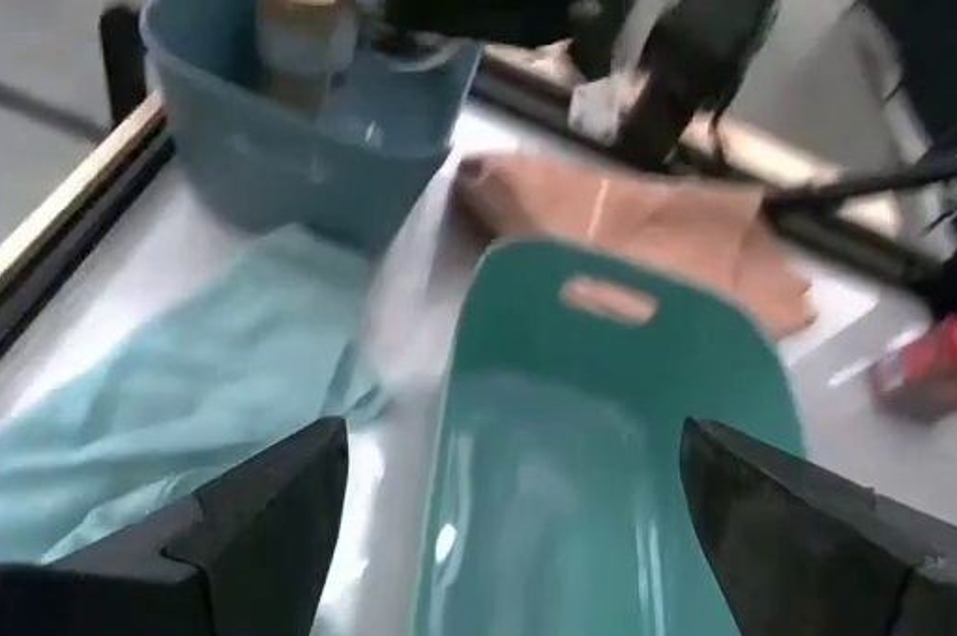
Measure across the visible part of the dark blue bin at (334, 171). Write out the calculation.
True span ~ 16.6 cm
Opposite edges: (165, 97), (446, 153)
Span in the image = sqrt((446 - 165)**2 + (153 - 97)**2) = 287 px
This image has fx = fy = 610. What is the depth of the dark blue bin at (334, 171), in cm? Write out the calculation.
Distance = focal length * true span / span in the image = 610 * 16.6 / 287 = 35.3 cm
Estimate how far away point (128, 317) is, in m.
0.356
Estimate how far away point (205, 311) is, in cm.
36.2
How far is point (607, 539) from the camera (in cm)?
37.4
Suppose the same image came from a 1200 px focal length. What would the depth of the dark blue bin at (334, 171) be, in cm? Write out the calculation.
Distance = focal length * true span / span in the image = 1200 * 16.6 / 287 = 69.4 cm
